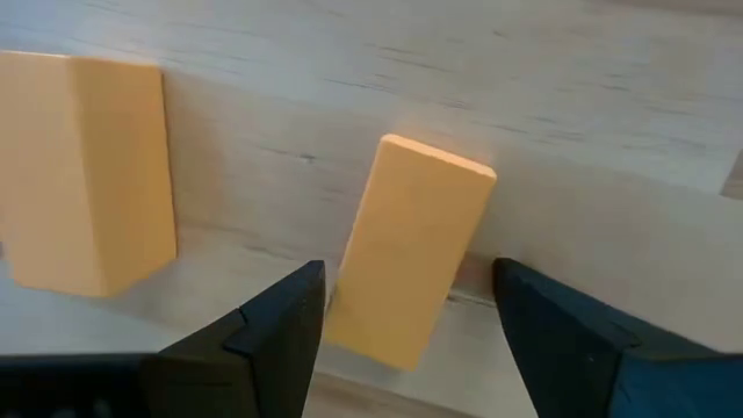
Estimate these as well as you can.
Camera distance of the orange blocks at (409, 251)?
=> 97 millimeters
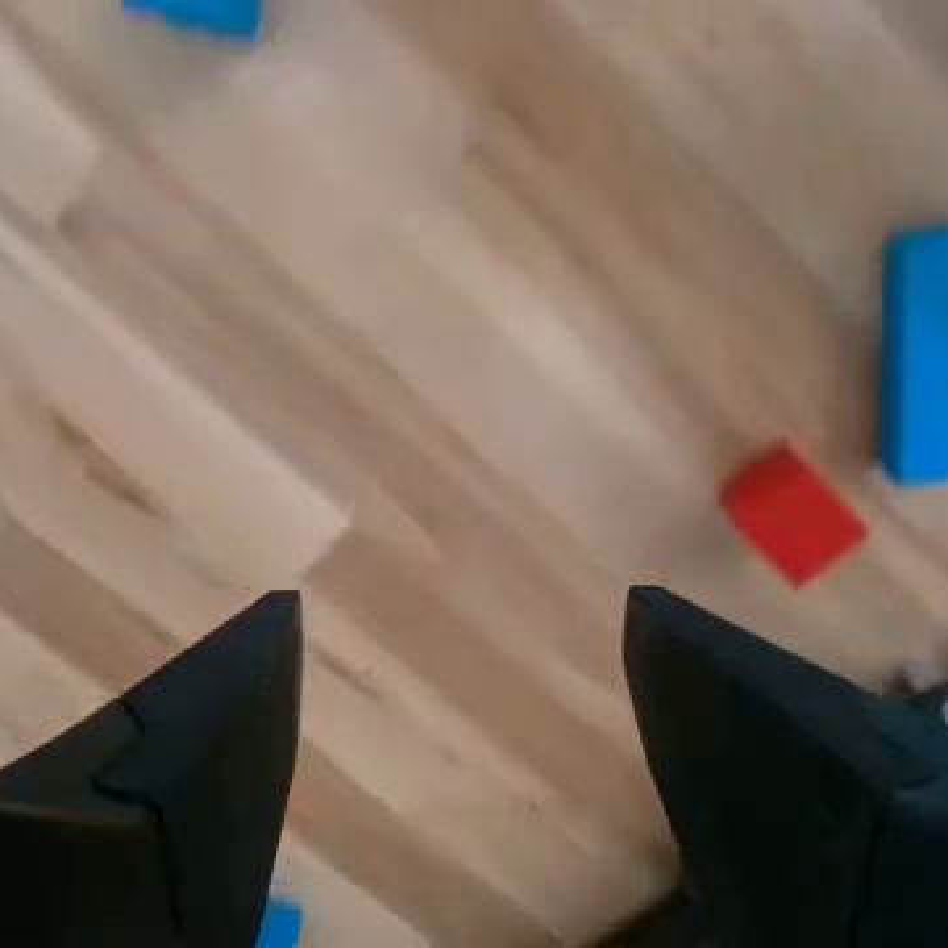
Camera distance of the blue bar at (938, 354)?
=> 258 millimeters
